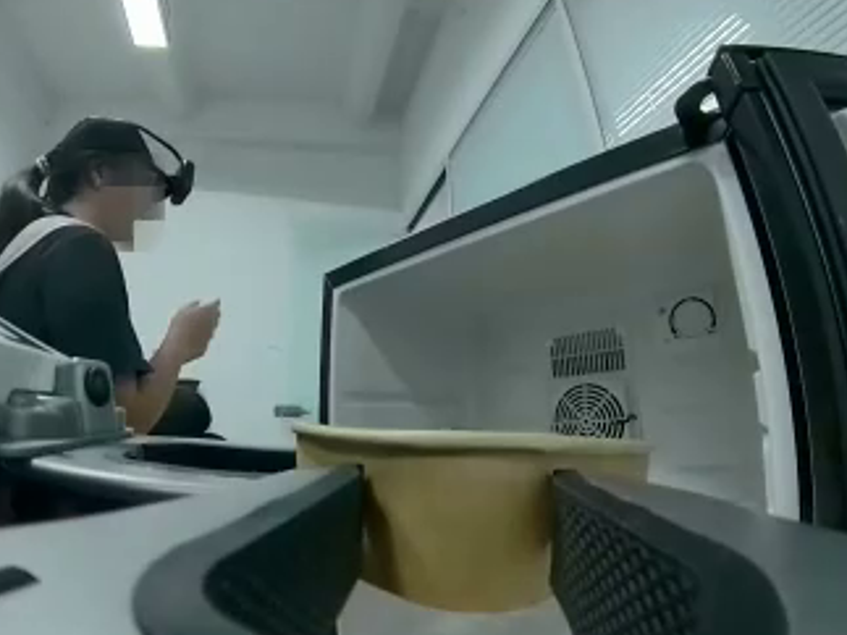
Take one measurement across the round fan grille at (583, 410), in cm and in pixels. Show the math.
Actual size ≈ 7.7 cm
Endpoints: (554, 410), (625, 410)
Size in the image = 625 − 554 = 71 px
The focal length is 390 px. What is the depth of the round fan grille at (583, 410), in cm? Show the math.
Distance from the camera = focal length × actual size / size in the image = 390 × 7.7 / 71 = 42.3 cm
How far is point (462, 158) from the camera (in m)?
1.940
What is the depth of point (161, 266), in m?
2.287
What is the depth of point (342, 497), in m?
0.086
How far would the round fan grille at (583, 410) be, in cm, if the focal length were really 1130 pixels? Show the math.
Distance from the camera = focal length × actual size / size in the image = 1130 × 7.7 / 71 = 122.5 cm
